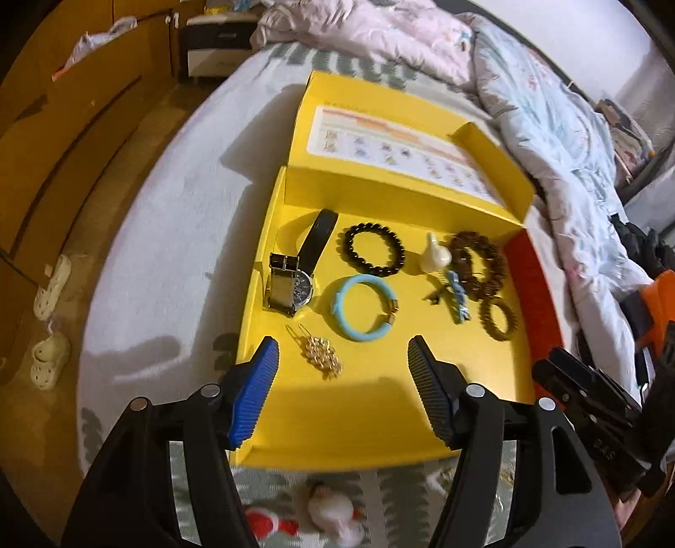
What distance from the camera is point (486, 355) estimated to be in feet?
0.796

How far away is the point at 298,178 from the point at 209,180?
0.369 feet

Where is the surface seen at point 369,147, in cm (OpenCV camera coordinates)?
(3.8, -15.9, 29.6)

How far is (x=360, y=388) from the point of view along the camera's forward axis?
0.204m

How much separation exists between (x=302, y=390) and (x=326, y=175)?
20.3cm

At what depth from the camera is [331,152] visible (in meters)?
0.269

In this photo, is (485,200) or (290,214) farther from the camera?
(485,200)

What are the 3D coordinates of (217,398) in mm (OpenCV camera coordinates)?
(-39, 40, 70)

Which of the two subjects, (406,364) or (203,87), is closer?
(406,364)

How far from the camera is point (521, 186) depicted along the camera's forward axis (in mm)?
297

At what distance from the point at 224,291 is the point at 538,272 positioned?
1.197 feet

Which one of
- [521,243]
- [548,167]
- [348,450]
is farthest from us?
[548,167]

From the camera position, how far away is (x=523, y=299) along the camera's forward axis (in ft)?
0.945

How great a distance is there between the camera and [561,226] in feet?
1.228

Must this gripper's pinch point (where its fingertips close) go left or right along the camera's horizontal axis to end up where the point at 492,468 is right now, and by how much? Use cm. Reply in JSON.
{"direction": "right", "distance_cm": 3.8}

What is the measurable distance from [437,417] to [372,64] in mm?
782

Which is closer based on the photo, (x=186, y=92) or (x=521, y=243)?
(x=521, y=243)

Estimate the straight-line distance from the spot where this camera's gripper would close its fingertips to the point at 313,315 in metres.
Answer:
0.100

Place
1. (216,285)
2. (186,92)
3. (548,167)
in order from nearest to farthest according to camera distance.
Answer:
(216,285), (548,167), (186,92)

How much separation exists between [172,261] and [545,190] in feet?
2.191

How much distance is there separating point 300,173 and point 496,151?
34.1 cm

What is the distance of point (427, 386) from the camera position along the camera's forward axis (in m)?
0.092

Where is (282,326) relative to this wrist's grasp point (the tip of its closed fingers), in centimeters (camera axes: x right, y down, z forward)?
(-4.8, 1.0, 8.7)

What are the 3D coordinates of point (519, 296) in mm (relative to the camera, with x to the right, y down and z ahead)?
(247, 29, 297)

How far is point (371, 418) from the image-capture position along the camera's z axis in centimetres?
19.3

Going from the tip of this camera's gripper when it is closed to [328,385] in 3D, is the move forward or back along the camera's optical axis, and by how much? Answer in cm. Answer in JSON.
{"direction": "forward", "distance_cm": 7.1}

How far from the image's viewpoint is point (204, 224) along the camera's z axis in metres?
0.238
